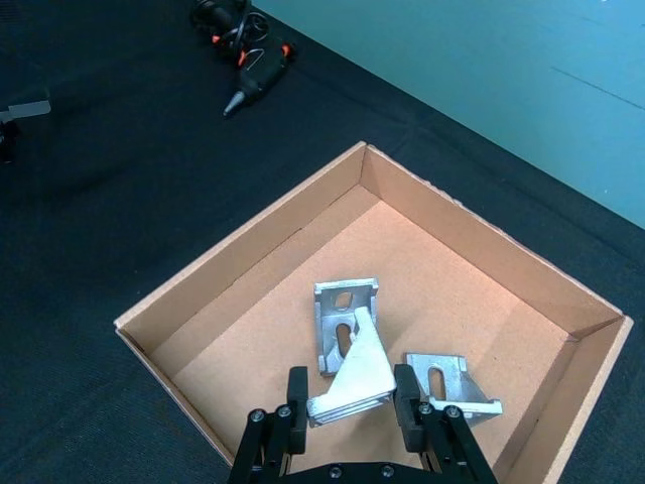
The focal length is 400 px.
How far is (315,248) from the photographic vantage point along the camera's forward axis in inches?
11.01

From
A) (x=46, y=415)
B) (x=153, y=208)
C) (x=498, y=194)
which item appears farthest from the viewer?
(x=498, y=194)

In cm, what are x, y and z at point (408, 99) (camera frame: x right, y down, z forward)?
(8.5, -14.0, 38.6)

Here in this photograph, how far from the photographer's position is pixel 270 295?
0.256m

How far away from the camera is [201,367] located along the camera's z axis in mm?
228

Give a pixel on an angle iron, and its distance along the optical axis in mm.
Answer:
(353, 375), 153 mm

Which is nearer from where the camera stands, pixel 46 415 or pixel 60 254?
pixel 46 415

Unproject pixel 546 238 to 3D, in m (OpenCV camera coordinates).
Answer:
(0.172, -0.003, 0.301)

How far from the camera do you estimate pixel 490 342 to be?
249 mm

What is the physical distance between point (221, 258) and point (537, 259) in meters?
0.192

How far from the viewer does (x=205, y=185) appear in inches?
12.12

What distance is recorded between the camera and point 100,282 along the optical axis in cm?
25.4

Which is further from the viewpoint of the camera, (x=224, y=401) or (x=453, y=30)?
(x=453, y=30)

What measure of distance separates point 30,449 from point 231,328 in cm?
11.5

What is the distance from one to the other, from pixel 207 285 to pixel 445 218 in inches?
6.47

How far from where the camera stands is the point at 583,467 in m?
0.214

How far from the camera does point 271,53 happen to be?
14.74 inches

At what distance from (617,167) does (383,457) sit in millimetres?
562
